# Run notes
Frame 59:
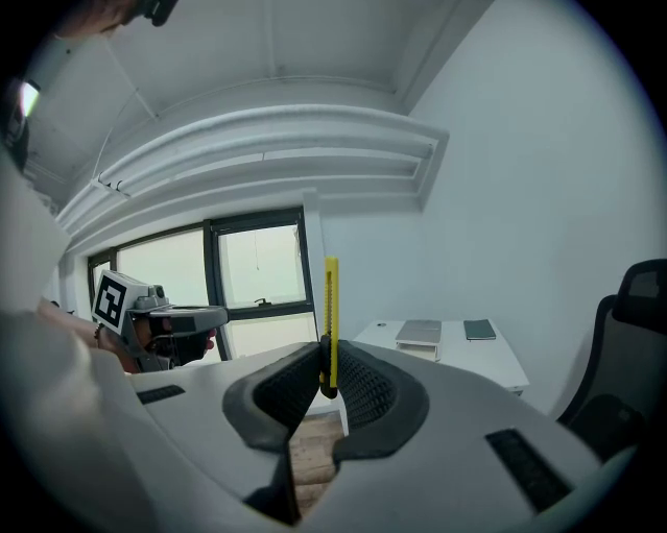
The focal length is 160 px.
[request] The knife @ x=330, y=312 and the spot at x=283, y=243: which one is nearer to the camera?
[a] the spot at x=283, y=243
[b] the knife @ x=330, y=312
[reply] [b] the knife @ x=330, y=312
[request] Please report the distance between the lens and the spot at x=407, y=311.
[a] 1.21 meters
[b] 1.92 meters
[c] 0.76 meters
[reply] [a] 1.21 meters
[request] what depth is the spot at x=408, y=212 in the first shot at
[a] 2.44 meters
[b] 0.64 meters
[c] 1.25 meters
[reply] [c] 1.25 meters
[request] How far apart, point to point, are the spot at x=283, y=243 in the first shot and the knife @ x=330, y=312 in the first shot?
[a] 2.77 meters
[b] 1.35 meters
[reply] [b] 1.35 meters
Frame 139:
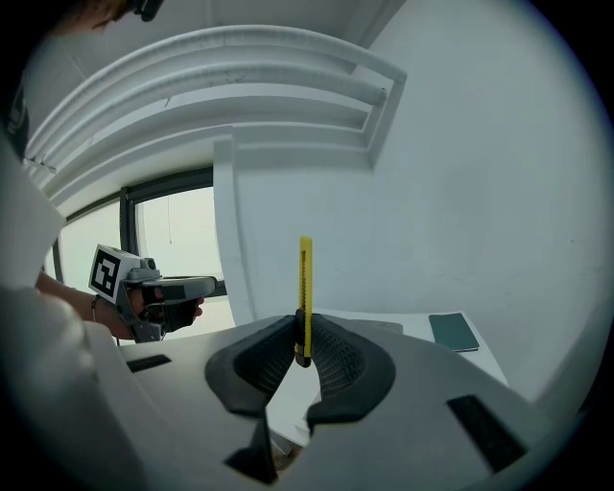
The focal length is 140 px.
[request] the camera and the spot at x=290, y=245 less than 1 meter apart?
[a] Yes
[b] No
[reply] [a] Yes
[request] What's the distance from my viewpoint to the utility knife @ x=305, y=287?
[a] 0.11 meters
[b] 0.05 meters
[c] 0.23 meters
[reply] [a] 0.11 meters
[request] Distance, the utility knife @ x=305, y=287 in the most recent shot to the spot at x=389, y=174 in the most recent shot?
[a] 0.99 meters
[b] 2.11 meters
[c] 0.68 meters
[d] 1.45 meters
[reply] [a] 0.99 meters
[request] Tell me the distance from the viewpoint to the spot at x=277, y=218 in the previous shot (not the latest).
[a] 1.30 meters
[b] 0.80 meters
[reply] [a] 1.30 meters
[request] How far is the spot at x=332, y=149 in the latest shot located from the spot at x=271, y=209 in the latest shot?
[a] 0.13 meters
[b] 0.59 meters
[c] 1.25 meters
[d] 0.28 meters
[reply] [b] 0.59 meters
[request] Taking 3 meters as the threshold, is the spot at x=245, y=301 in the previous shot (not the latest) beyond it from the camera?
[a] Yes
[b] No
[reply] [b] No
